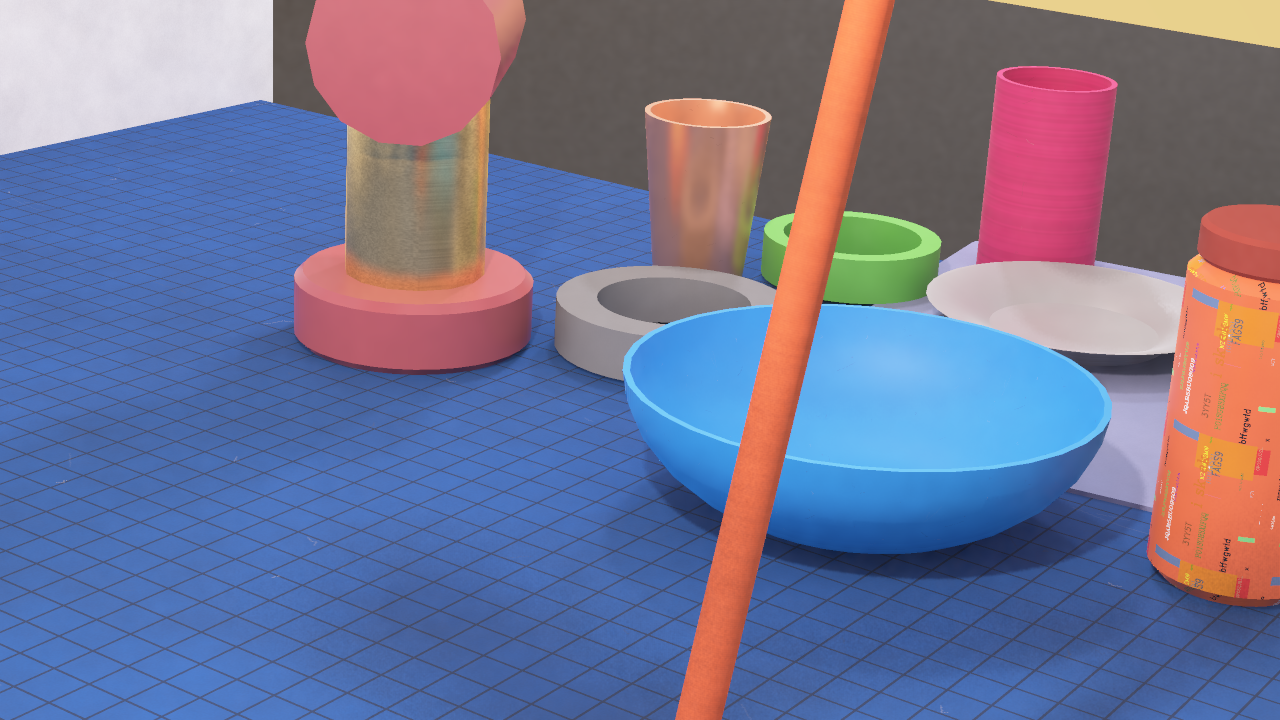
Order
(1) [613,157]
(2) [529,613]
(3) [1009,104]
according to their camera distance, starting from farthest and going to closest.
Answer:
(1) [613,157], (3) [1009,104], (2) [529,613]

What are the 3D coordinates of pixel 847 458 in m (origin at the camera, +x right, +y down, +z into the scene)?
(0.090, 0.043, 0.968)

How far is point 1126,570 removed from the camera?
0.884m

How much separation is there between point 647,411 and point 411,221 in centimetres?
22.7

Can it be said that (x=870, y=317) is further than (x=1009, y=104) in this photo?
No

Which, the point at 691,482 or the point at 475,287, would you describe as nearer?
the point at 691,482

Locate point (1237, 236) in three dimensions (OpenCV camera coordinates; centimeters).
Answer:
(21.9, -4.5, 81.8)

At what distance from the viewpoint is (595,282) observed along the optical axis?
3.663ft

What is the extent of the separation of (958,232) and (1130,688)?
3.045 m

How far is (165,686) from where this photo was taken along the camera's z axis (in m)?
0.750

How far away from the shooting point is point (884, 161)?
13.895ft

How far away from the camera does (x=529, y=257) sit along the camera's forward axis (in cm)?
124.1

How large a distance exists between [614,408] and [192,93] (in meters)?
0.600

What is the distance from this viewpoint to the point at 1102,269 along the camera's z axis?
3.986ft

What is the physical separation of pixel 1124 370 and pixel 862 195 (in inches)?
114.18

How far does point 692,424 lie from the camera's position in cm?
95.3

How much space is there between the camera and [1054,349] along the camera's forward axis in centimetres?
109.2

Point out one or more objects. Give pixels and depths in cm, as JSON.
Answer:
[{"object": "mug", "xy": [1046, 165], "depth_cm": 121.4}, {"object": "plate", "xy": [1066, 308], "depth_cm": 118.6}]
